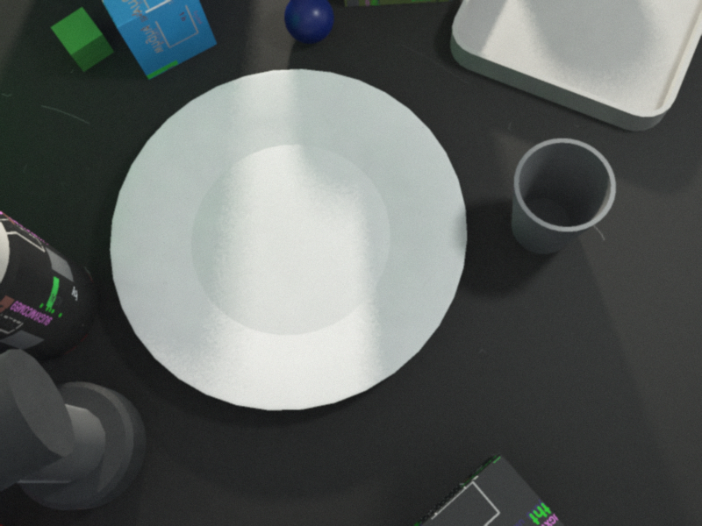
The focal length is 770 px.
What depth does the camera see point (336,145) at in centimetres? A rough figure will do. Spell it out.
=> sixty centimetres
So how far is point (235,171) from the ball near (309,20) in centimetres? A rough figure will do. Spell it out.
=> thirteen centimetres
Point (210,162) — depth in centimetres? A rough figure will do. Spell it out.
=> sixty centimetres
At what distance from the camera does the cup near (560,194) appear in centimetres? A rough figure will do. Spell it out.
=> fifty-seven centimetres
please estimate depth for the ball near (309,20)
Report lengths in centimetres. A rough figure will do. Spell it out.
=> sixty centimetres
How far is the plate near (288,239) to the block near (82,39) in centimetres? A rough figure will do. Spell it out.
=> twenty-four centimetres
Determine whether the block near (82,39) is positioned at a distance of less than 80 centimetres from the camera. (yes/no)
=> yes
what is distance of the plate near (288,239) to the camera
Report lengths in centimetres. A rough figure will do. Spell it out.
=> fifty-eight centimetres
